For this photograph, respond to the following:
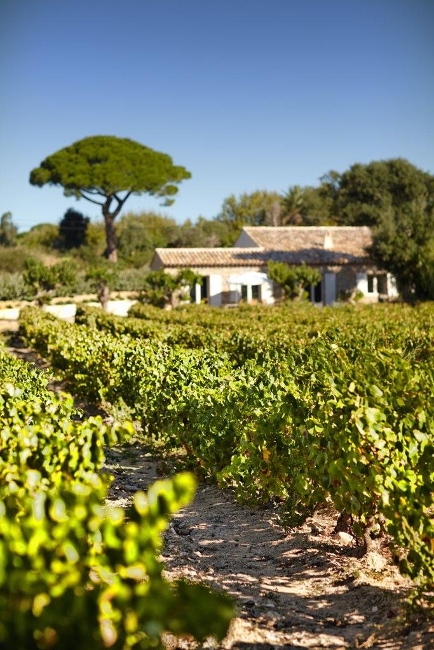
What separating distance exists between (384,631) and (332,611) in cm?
43

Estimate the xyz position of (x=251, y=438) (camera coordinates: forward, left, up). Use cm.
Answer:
(573, -32, -104)

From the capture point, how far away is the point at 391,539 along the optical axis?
4.95m

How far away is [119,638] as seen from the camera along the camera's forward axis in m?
2.06

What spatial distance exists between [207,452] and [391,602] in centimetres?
258

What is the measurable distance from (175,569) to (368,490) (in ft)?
5.21

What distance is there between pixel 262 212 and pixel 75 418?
70.5 metres

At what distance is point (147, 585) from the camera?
205 cm

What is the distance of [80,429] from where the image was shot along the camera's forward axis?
11.0ft

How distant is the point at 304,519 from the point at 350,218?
56441 mm

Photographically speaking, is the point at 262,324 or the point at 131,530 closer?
the point at 131,530

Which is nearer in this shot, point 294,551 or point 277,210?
point 294,551

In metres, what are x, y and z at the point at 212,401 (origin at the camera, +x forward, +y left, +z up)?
(6.05, 0.04, -0.73)

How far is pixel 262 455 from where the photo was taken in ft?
18.5

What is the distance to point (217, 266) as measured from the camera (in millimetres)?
38125

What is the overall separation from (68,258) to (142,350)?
42.0 metres

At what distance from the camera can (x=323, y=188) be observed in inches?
2832

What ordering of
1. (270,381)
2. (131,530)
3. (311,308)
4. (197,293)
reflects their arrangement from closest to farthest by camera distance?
(131,530)
(270,381)
(311,308)
(197,293)

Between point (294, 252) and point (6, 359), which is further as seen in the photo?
point (294, 252)

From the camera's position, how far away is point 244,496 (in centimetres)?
598

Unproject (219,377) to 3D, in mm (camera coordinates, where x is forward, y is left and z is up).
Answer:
(6883, -28, -572)

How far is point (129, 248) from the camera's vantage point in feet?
196

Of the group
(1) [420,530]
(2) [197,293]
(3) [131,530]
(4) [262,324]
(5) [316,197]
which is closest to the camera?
(3) [131,530]
